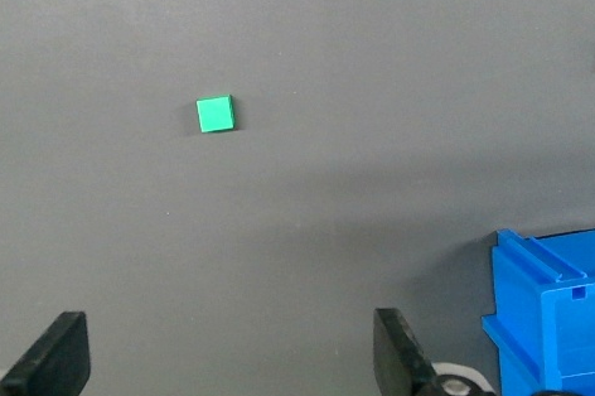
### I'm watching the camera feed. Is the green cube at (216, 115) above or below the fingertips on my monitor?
Above.

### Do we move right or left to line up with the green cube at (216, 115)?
Left.

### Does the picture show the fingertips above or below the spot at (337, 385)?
Above.

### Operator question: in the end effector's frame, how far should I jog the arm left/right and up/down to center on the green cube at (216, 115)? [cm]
4.2 cm to the left / 7.6 cm up.

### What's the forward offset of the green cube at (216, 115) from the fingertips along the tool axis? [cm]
38.1 cm.

